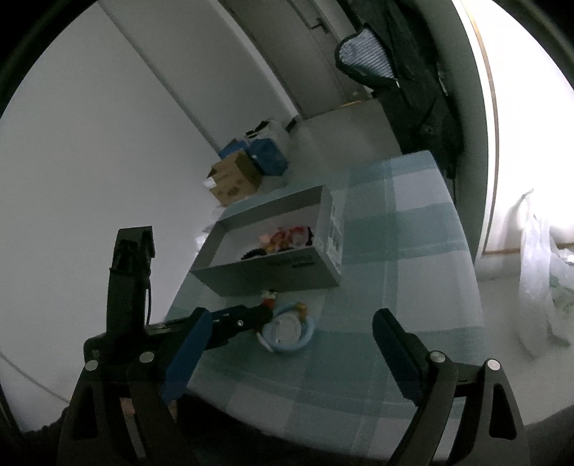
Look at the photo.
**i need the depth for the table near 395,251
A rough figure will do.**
0.21 m

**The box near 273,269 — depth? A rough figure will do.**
0.22 m

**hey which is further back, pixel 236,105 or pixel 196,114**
Pixel 236,105

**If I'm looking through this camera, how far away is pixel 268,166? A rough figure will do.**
1.37 m

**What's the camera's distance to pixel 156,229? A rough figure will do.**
0.99 m

